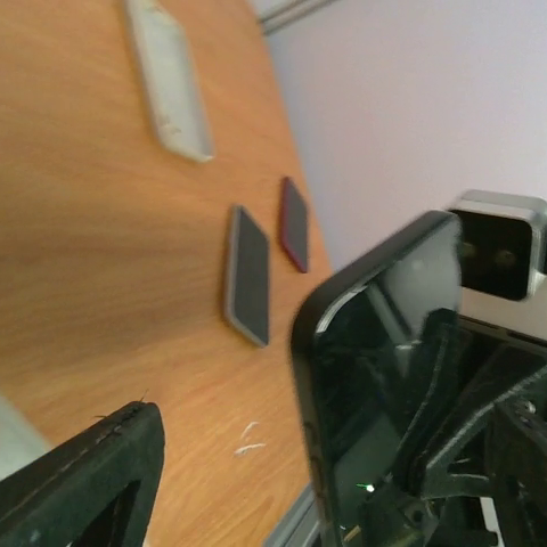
Can you tell how far the phone located at (382, 376) is from the camera?
12 centimeters
Test item: indicate whether the phone located at (382, 376) is located left or right of the gripper.
Right
